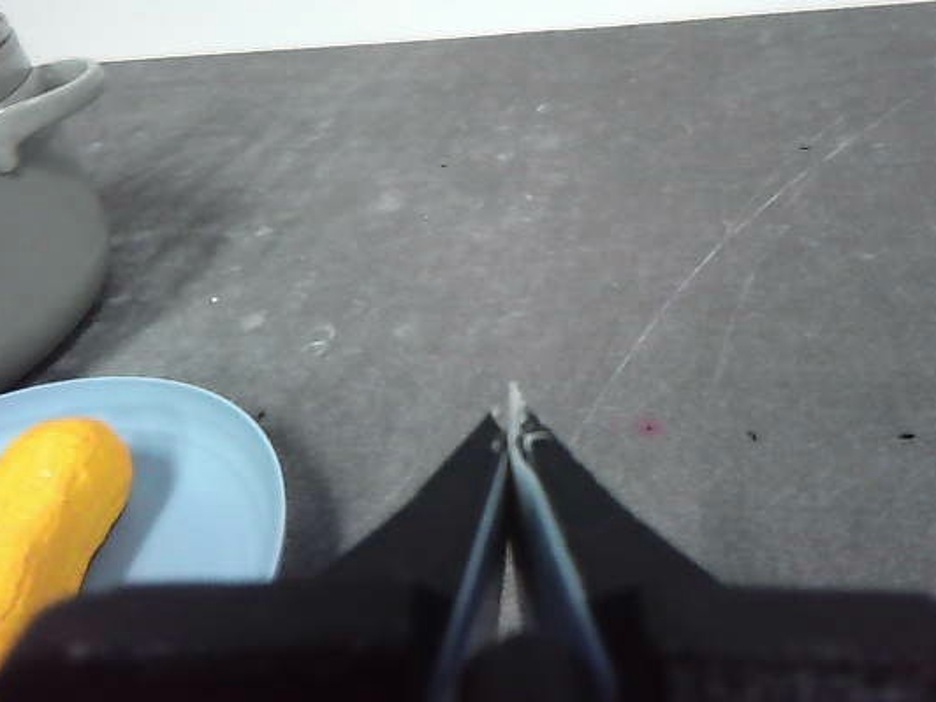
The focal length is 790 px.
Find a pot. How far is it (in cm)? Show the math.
Location: (23, 226)
Endpoints: (21, 48), (21, 375)
Span in pixels = 375 - 48 = 327 px
True span ≈ 14.5 cm
Depth = focal length · true span / span in pixels = 790 · 14.5 / 327 = 35.0 cm
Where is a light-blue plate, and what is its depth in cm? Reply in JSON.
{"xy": [206, 507], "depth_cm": 28.4}
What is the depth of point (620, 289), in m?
0.380
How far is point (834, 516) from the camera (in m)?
0.259
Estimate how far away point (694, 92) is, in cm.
58.1
